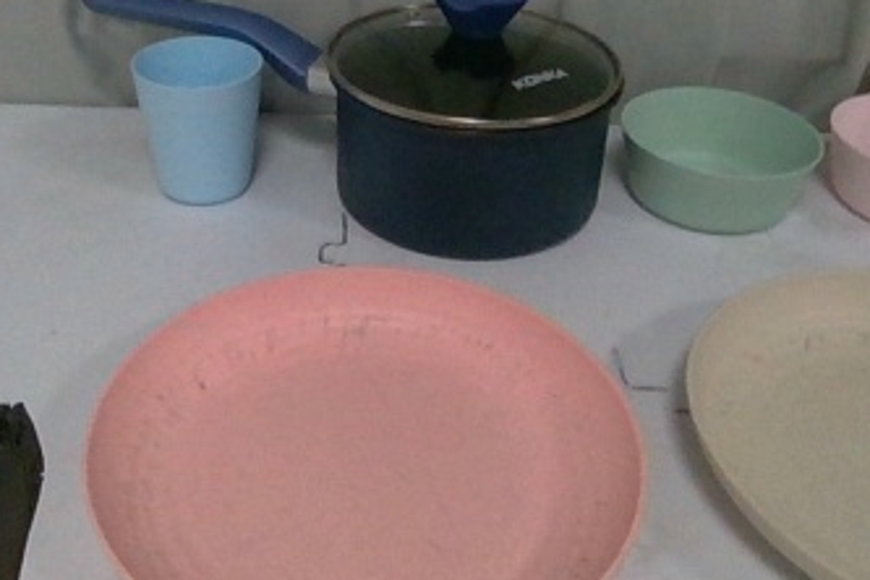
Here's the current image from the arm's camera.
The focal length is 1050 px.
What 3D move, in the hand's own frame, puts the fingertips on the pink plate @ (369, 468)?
0.1 cm to the right, 25.2 cm down, 24.7 cm forward
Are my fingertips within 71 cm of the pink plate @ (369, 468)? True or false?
true
